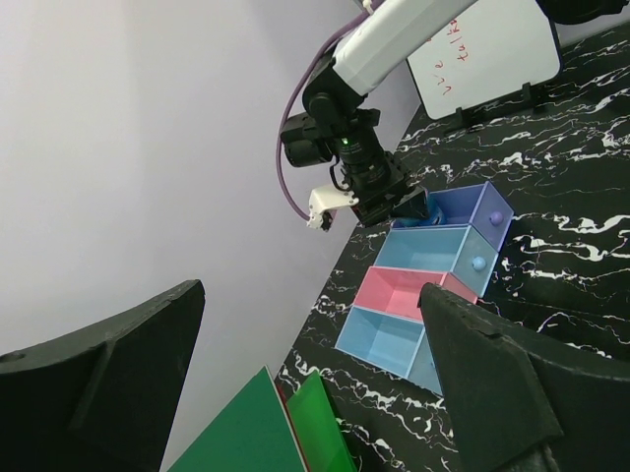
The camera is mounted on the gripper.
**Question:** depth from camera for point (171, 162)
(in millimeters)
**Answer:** Approximately 690 mm.

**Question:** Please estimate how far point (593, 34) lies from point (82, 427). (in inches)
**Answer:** It comes to 34.7 in.

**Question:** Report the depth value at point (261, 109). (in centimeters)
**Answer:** Maybe 77.9 cm.

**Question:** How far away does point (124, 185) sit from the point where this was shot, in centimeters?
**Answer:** I'd estimate 65.0 cm.

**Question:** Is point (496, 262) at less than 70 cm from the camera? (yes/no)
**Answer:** yes

